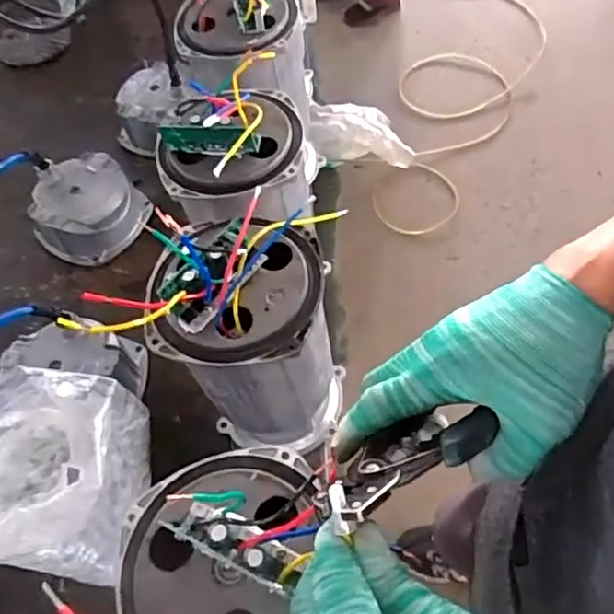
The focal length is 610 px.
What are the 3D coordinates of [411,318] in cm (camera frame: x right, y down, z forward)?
(29.0, 3.3, 168.3)

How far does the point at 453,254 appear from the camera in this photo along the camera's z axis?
1.774 metres

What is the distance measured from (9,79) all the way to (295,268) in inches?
33.32

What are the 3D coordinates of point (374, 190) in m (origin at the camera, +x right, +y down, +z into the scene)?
(0.210, -0.364, 1.876)

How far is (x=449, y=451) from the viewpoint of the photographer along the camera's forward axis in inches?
12.38

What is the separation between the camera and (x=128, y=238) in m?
0.790

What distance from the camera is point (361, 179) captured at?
6.253ft

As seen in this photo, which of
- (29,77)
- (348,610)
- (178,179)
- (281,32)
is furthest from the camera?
(29,77)

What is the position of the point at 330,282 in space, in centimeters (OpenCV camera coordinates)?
(6.9, -7.1, 171.5)

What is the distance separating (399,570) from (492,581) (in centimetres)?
13.7

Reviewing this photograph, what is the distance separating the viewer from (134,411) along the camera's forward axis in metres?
0.574

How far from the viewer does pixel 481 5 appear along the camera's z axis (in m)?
2.406

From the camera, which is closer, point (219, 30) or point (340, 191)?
point (219, 30)

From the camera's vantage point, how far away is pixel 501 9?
94.01 inches

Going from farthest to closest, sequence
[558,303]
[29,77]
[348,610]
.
[29,77] → [558,303] → [348,610]

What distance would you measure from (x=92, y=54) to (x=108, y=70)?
0.041m

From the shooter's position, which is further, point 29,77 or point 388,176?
point 388,176

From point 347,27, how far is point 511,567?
235.9 centimetres

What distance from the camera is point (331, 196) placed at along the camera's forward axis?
1.864 meters

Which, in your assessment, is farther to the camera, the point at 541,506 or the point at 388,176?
the point at 388,176

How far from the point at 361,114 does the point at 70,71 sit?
0.972 m

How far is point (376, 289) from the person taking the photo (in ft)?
5.688

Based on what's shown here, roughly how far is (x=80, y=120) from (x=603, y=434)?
3.029 ft
